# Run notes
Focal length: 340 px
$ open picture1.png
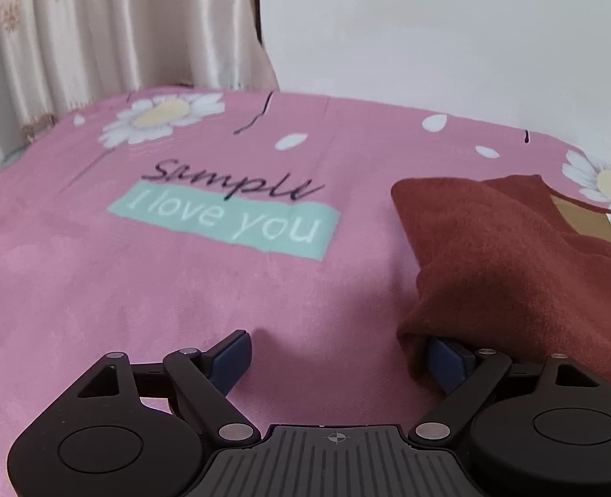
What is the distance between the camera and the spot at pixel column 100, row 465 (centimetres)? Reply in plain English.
Seen from the camera, the spot at pixel column 100, row 465 lies at a depth of 4.4 cm.

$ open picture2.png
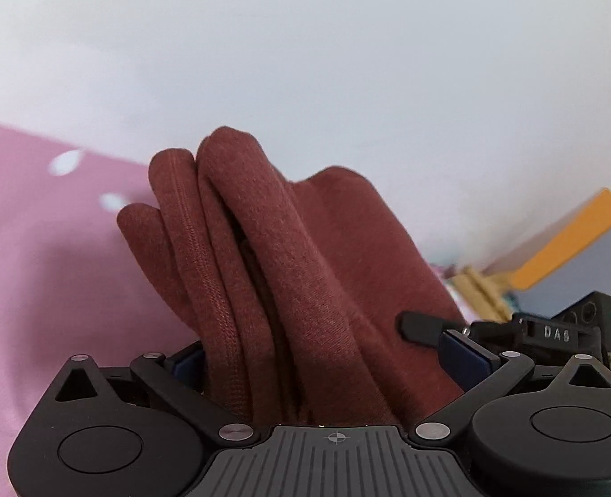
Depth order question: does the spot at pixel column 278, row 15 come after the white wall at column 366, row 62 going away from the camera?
No.

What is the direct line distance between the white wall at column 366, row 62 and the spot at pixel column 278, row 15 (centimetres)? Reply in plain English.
The actual distance between the white wall at column 366, row 62 and the spot at pixel column 278, row 15 is close to 12.5 cm.

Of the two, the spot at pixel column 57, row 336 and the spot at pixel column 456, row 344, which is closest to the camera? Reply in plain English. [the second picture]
Checking the spot at pixel column 57, row 336 against the spot at pixel column 456, row 344, the one with less depth is the spot at pixel column 456, row 344.

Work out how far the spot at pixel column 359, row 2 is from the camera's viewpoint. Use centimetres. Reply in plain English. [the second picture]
The spot at pixel column 359, row 2 lies at roughly 28.1 cm from the camera.

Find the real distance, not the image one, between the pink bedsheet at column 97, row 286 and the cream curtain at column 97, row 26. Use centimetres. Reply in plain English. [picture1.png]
In the real scene, the pink bedsheet at column 97, row 286 and the cream curtain at column 97, row 26 are separated by 57.7 cm, point to point.

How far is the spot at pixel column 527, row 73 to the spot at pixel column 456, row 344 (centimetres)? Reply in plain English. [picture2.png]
The spot at pixel column 456, row 344 lies at a distance from the spot at pixel column 527, row 73 of about 55.9 cm.

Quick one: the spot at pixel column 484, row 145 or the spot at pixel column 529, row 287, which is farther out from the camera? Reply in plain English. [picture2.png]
Of the spot at pixel column 529, row 287 and the spot at pixel column 484, row 145, the more distant from the viewpoint is the spot at pixel column 529, row 287.

